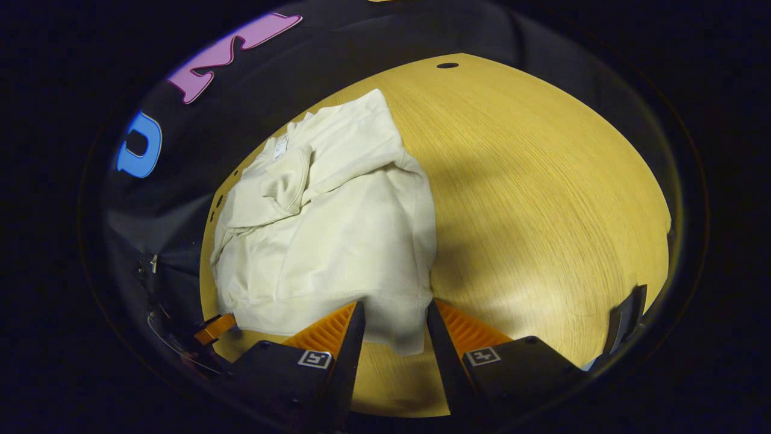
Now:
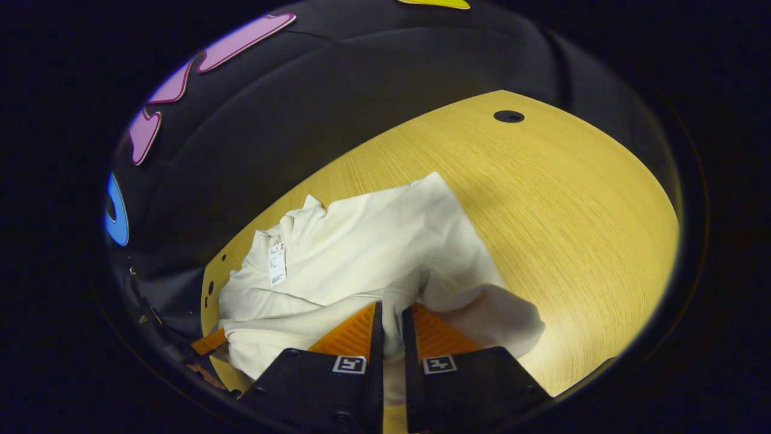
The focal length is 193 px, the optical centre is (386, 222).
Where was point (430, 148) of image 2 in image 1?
[382, 85]
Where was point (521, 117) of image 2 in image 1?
[456, 65]
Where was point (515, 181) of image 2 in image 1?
[419, 93]
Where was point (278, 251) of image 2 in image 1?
[282, 145]
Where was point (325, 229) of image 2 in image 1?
[313, 125]
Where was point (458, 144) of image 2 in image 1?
[399, 82]
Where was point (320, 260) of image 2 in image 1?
[307, 138]
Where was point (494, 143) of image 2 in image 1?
[420, 79]
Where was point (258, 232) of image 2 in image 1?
[269, 143]
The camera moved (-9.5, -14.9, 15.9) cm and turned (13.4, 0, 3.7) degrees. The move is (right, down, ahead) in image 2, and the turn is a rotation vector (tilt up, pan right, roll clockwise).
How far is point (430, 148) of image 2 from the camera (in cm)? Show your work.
In image 1: (382, 85)
Lens distortion: too large to triangulate
Depth by eye: about 26.2 cm
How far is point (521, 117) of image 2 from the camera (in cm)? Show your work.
In image 1: (456, 65)
Lens distortion: too large to triangulate
Depth by eye: about 22.2 cm
